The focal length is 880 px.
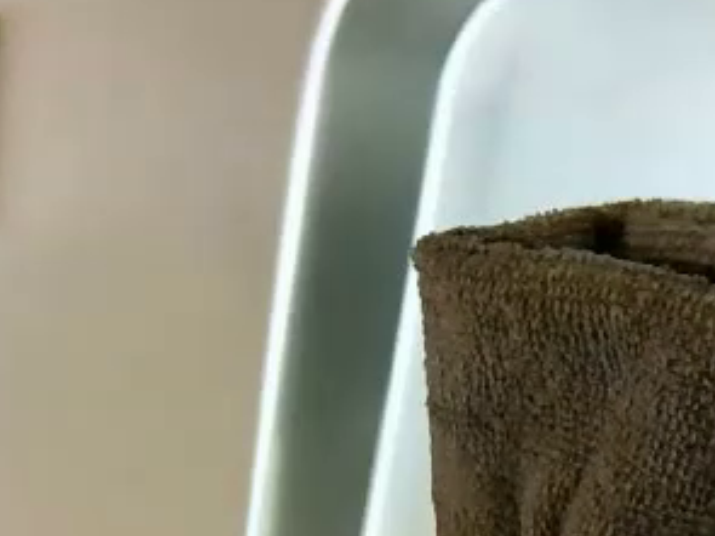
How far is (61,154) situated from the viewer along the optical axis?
334 mm

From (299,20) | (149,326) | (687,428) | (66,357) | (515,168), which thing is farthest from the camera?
(66,357)

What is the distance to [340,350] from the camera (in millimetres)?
193

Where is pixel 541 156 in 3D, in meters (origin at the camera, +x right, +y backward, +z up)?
(0.036, -0.170, 0.022)

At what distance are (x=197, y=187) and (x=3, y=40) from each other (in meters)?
0.198

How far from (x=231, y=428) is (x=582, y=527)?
5.71 inches

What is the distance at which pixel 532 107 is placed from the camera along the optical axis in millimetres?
171

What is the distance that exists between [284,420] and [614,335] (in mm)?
93

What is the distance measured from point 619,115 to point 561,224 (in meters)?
0.037

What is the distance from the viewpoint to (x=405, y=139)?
0.187 meters

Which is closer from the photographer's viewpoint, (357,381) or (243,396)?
(357,381)

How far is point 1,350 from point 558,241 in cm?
32.2

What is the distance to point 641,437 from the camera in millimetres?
113

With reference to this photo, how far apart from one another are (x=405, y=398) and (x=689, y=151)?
0.084 meters

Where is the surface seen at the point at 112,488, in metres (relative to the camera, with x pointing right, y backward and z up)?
(-0.088, -0.302, -0.077)

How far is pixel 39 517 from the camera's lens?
0.358 m

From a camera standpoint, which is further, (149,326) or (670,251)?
(149,326)

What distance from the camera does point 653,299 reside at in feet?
0.377

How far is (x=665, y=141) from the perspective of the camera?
150 mm

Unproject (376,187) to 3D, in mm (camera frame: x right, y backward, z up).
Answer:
(4, -188, 17)

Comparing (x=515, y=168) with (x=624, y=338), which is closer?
(x=624, y=338)

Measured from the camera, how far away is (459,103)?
0.604 feet

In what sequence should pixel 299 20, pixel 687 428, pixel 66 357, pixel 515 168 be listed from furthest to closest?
pixel 66 357 → pixel 299 20 → pixel 515 168 → pixel 687 428
